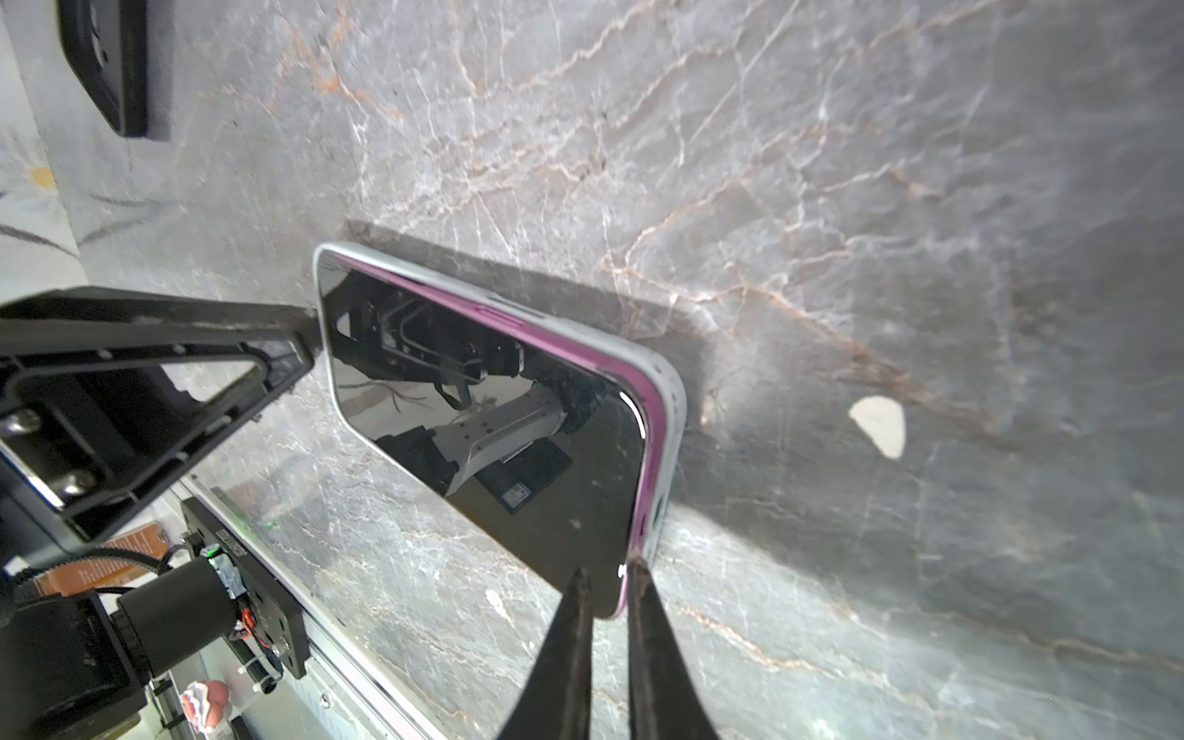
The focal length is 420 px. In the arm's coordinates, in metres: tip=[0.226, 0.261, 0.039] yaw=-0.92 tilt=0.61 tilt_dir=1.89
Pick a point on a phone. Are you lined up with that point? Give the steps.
Phone: pixel (528, 412)
Going straight down, the gripper lands at: (634, 552)
Gap right in the picture ≈ -0.032 m
Gap up in the picture ≈ 0.028 m
Picture right, in the arm's axes = (cos(yaw), sin(yaw)) = (cos(-0.92), sin(-0.92)) = (0.606, -0.796)
Picture up, in the arm's axes = (-sin(yaw), cos(yaw)) = (0.796, 0.606)
Move = gap right × picture right + gap up × picture up = -0.032 × (0.606, -0.796) + 0.028 × (0.796, 0.606) = (0.003, 0.042) m
Goal = tip + move = (0.226, 0.261) + (0.003, 0.042) = (0.229, 0.303) m
Length of the move = √(0.003² + 0.042²) = 0.042 m
Lined up (within 0.02 m)? 0.042 ≥ 0.02, so no
